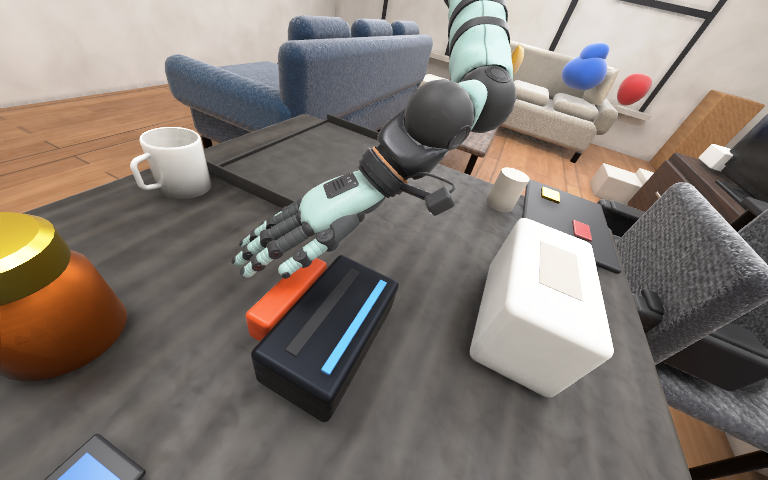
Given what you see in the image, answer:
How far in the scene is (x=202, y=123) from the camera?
6.099ft

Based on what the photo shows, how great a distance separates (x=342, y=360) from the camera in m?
0.302

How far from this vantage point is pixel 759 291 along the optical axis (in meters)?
0.532

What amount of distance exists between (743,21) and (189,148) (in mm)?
5372

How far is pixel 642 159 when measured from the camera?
406.1 centimetres

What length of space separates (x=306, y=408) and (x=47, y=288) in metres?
0.268

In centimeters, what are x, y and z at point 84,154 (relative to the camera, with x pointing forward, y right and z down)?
(179.9, -187.6, -53.6)

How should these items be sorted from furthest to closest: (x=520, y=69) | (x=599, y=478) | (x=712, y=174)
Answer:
(x=520, y=69), (x=712, y=174), (x=599, y=478)

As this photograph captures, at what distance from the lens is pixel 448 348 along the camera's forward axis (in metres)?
0.415

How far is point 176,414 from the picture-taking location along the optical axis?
0.979 ft

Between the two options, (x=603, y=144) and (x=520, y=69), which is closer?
(x=520, y=69)

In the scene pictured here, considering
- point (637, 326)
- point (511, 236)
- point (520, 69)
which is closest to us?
point (511, 236)

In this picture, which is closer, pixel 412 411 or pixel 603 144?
pixel 412 411

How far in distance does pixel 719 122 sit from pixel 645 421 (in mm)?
4782

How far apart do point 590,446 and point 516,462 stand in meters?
0.107

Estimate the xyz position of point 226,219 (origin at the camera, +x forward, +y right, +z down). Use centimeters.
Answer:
(52.7, -28.9, -3.8)

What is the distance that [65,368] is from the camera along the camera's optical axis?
29.9 centimetres

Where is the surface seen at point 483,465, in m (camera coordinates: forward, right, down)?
(0.316, 0.109, 0.248)

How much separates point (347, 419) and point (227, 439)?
122 millimetres

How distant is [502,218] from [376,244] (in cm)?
35.2

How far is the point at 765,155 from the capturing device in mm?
1713

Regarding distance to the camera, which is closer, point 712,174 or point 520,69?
point 712,174

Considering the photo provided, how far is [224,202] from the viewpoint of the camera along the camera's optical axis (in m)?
0.561
